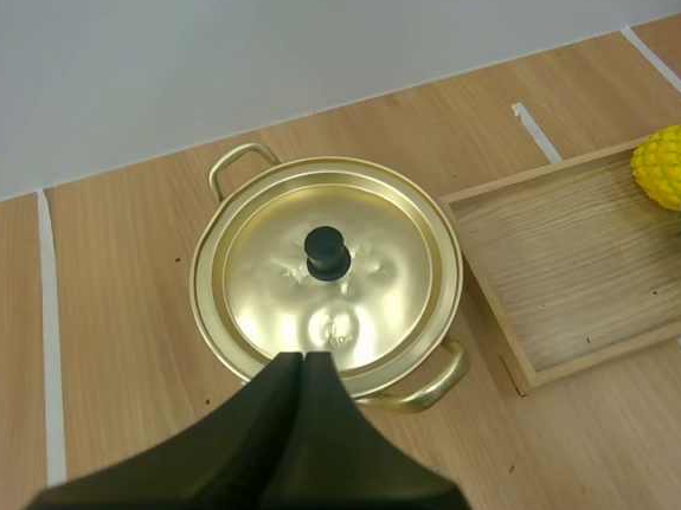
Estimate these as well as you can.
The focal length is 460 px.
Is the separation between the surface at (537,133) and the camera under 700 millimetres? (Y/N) Y
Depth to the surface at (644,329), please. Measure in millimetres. Estimated at 324 millimetres.
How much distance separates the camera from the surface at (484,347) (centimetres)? Close to 33 centimetres.
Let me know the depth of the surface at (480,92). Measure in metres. That's 0.45 metres.
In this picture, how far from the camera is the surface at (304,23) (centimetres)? That's 37 centimetres.
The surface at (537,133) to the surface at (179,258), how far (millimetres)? About 341 millimetres apart.
